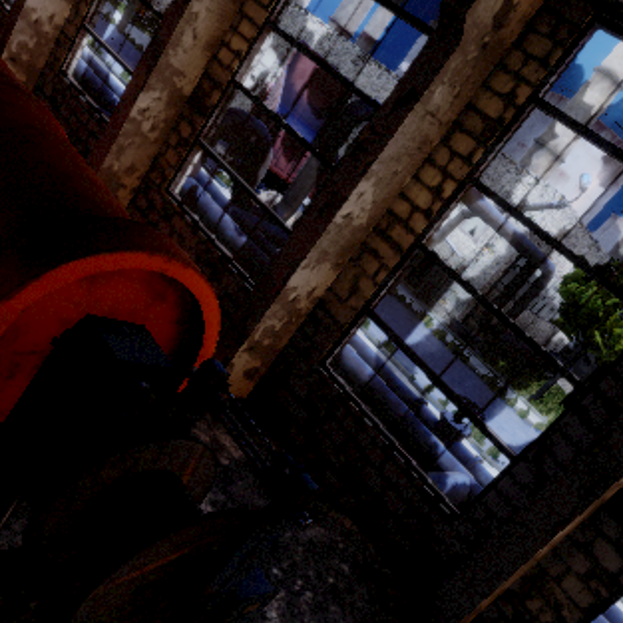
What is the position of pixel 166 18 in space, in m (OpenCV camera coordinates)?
(-2.23, -4.37, 10.65)

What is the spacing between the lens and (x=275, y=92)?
2893 cm

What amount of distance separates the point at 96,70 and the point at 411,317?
49.2ft

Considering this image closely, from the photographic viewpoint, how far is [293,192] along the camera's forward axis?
18869 mm

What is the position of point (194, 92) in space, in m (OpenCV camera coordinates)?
(-1.94, -3.50, 11.24)

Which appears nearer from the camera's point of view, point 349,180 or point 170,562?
point 170,562

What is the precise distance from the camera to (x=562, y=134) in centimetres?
5175

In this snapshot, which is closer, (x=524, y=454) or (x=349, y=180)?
(x=524, y=454)

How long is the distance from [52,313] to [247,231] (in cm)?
1057

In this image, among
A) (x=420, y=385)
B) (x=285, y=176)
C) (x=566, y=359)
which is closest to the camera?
(x=420, y=385)

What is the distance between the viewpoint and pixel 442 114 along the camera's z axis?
8.15 metres

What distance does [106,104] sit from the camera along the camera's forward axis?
18081 millimetres

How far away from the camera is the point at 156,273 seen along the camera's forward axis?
590cm

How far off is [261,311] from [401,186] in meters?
2.39

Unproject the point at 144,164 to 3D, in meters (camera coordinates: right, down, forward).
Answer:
(-2.88, -2.44, 11.52)

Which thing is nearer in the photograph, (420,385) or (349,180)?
(349,180)

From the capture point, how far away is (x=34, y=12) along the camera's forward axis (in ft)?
44.1

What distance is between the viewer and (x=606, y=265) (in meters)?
33.1

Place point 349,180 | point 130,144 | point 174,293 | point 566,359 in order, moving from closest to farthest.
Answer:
1. point 174,293
2. point 349,180
3. point 130,144
4. point 566,359

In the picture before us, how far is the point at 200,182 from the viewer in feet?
56.0

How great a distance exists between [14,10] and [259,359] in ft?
30.2

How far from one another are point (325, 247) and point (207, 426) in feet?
9.18

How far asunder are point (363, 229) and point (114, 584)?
19.3 feet
